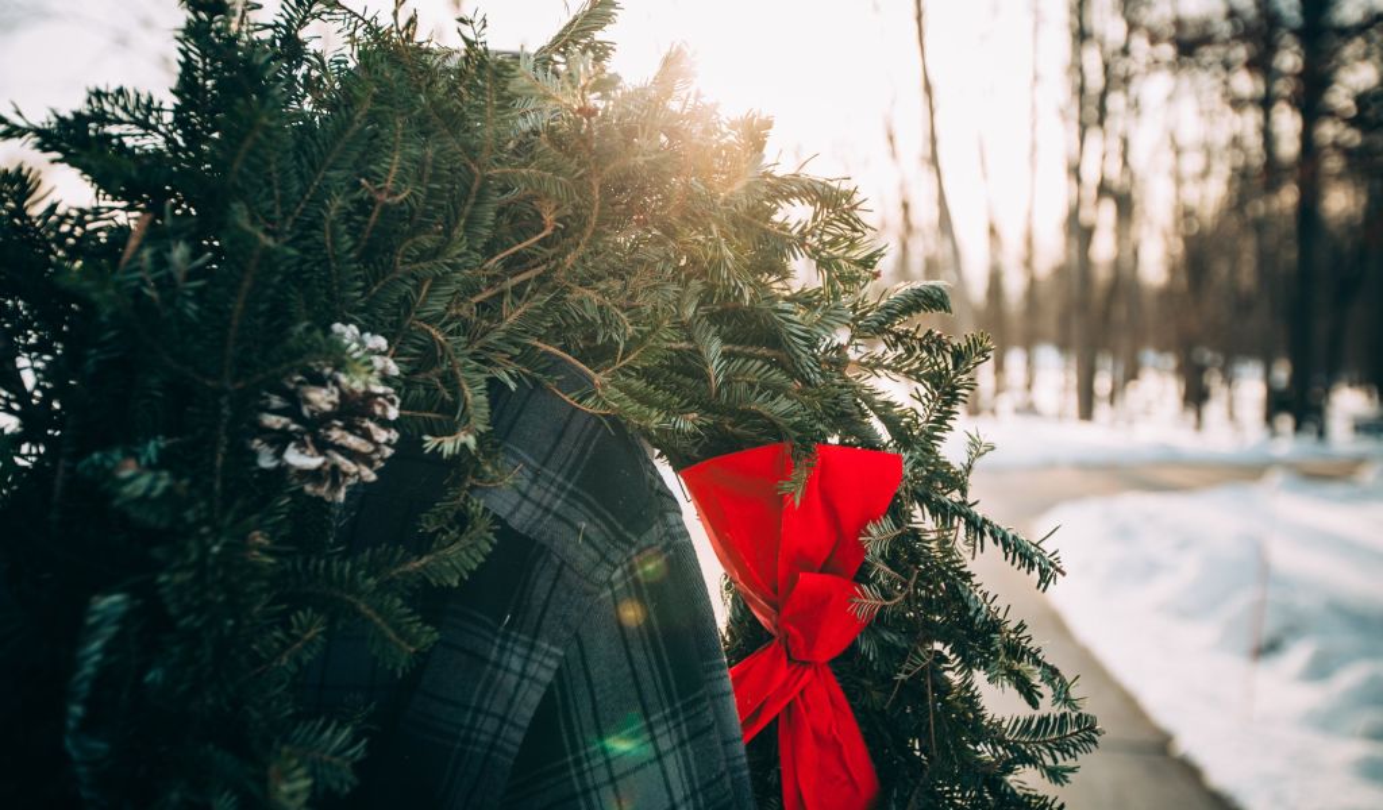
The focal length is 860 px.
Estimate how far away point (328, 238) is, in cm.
37.1
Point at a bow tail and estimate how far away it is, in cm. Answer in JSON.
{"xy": [765, 686], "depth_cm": 53.3}
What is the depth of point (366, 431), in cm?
35.9
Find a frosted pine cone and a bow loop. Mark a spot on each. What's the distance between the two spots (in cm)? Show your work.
Frosted pine cone: pixel (331, 420), depth ≈ 35.4 cm
Bow loop: pixel (819, 618), depth ≈ 51.9 cm
Difference in the image plane ≈ 25.8 cm
Depth difference = 51.9 - 35.4 = 16.5 cm
Straight-line distance = √(difference in the image plane² + depth difference²) = √(25.8² + 16.5²) = 30.6 cm
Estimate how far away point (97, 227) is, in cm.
38.8
